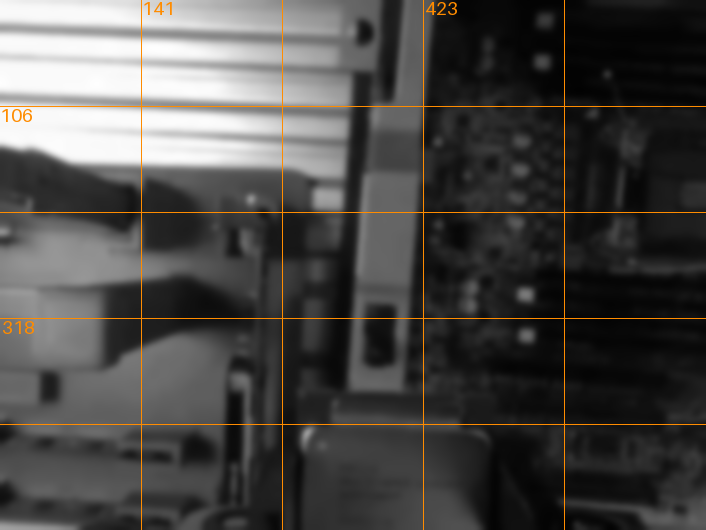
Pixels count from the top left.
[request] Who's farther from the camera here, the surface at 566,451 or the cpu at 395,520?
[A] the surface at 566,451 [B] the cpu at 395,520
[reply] A
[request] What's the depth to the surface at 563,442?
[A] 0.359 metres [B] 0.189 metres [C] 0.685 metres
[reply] A
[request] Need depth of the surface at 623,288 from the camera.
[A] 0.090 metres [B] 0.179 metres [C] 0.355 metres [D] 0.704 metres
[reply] C
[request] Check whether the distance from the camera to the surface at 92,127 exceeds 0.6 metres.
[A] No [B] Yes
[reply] A
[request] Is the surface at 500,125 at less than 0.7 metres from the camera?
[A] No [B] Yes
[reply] B
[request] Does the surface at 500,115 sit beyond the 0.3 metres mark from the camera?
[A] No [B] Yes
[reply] B
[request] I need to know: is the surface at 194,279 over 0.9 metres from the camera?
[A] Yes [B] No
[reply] B
